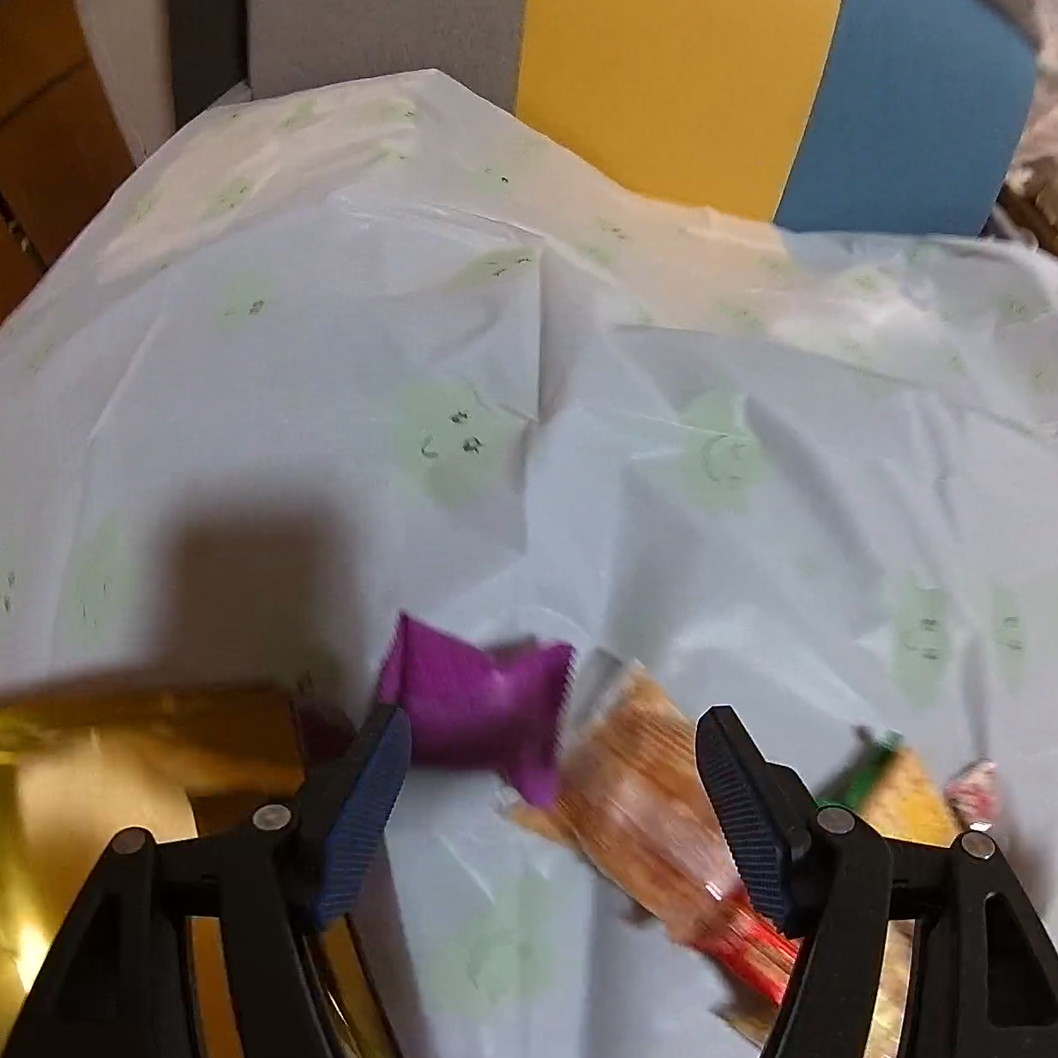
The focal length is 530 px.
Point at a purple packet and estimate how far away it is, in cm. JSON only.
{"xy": [481, 710], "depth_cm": 16.3}
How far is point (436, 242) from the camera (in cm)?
27.4
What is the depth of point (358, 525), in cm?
20.2
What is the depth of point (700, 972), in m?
0.16
